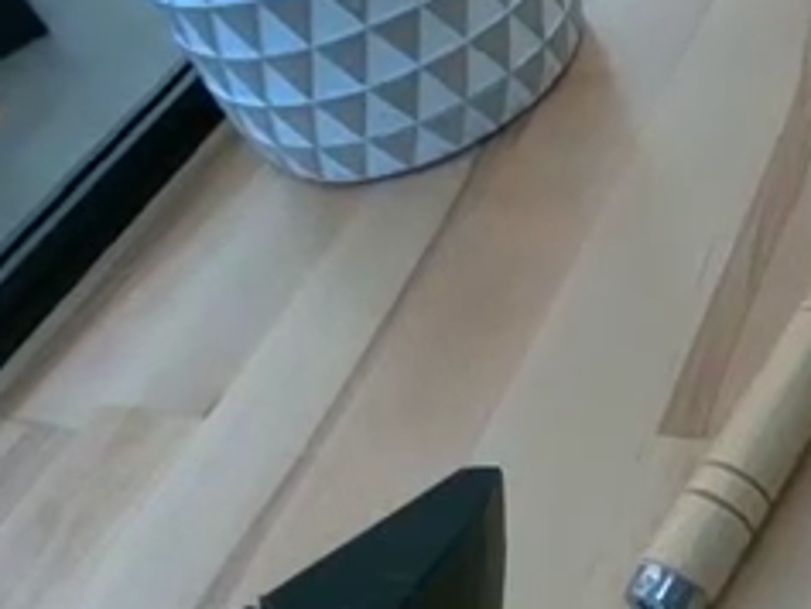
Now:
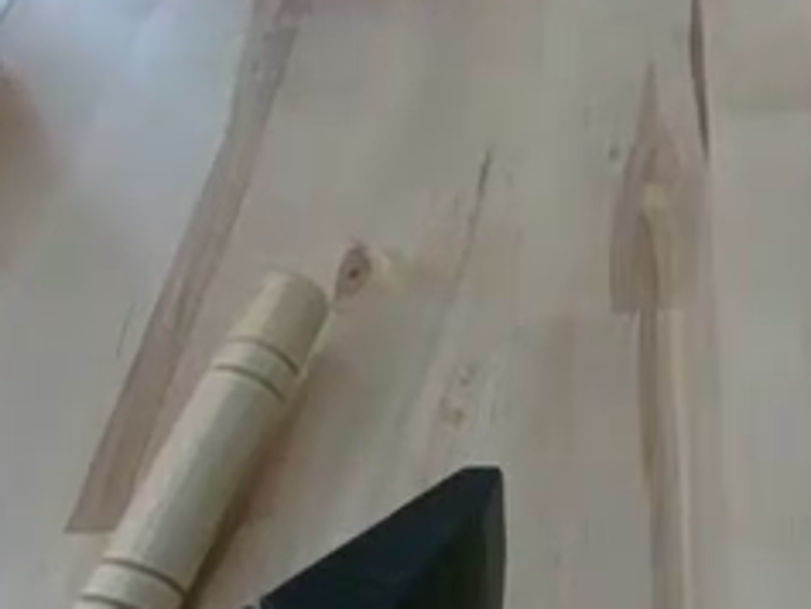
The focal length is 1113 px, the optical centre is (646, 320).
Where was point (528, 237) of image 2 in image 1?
out of view
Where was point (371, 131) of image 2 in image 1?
out of view
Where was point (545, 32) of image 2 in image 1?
out of view
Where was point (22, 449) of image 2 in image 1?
[620, 357]
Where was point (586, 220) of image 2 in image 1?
out of view
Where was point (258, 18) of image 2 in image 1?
out of view
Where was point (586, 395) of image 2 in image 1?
out of view
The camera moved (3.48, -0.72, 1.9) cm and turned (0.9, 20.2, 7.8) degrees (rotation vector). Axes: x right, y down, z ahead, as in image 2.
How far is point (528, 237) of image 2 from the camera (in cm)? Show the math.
In image 1: out of view, so can't triangulate
Depth ≈ 25.9 cm
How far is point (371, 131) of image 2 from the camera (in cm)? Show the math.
In image 1: out of view, so can't triangulate
Depth ≈ 29.5 cm
